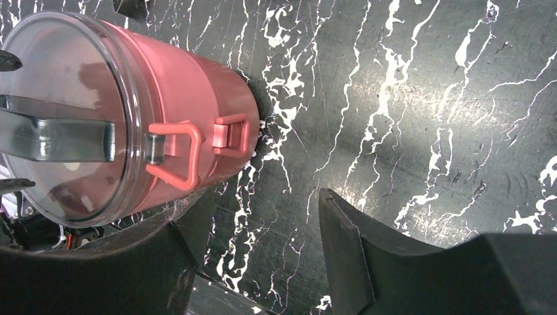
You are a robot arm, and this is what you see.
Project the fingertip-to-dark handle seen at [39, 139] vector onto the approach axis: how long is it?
about 2.4 centimetres
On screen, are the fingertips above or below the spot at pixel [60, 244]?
above
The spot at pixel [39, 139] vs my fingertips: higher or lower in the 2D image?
higher
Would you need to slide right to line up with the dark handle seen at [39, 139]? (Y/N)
N
